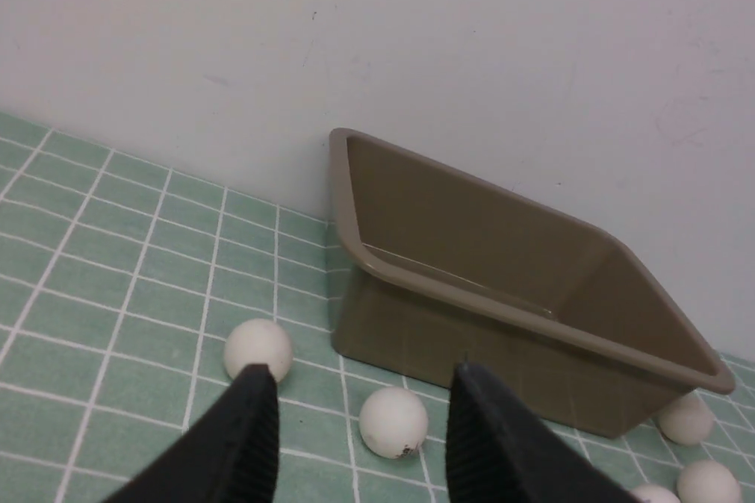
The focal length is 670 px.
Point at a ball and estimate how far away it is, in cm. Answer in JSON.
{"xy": [395, 422], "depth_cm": 38.3}
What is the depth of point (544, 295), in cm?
65.3
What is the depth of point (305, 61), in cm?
55.0
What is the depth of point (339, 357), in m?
0.462
